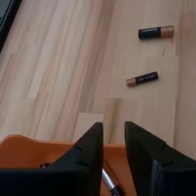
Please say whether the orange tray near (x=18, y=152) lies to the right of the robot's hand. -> no
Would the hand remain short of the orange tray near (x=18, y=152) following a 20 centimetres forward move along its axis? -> no
